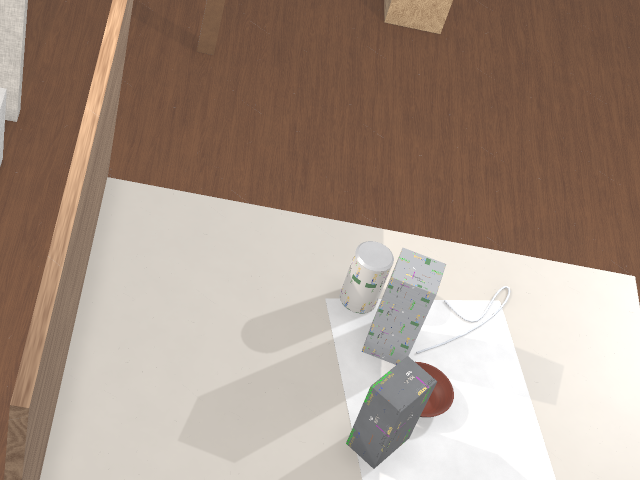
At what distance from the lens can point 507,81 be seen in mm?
3996

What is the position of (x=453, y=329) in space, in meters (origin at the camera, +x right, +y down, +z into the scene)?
(0.231, 0.155, 2.232)

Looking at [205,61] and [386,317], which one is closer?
[386,317]

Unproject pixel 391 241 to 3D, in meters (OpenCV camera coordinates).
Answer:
(0.130, 0.003, 2.340)

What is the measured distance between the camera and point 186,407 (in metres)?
2.00

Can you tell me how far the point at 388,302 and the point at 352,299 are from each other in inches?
5.54

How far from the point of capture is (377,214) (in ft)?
11.43

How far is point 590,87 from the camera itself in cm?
406.9

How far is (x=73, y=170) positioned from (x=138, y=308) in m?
0.56

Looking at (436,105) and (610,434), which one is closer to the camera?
(610,434)

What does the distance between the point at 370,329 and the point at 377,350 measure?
0.155 feet

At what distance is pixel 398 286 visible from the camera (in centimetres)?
202.1

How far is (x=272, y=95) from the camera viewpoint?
3.71 meters

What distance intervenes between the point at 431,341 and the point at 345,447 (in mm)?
281

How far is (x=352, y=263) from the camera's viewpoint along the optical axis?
7.055 feet

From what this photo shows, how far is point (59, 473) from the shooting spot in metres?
1.88

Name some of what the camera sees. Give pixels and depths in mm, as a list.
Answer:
- can [366, 277]: 2135 mm

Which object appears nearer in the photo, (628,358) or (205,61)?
(628,358)
